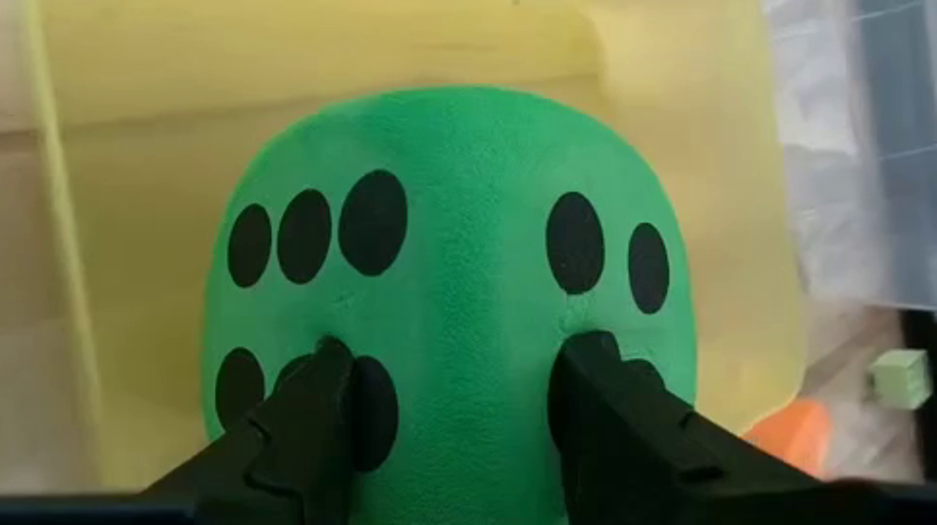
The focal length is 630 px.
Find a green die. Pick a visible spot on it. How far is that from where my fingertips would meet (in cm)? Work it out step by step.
Where the fingertips would meet: pixel (443, 361), depth ≈ 11.0 cm
Green die: pixel (451, 225), depth ≈ 9.3 cm
Forward = object depth - fingertip depth = 9.3 - 11.0 = -1.7 cm
Right of the fingertips ≈ 0.0 cm
Down from the fingertips ≈ -2.3 cm
Distance = √(forward² + right² + down²) = √((-1.7)² + 0.0² + (-2.3)²) = 2.9 cm
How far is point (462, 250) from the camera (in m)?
0.09
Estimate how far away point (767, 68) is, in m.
0.24
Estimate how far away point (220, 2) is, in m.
0.19
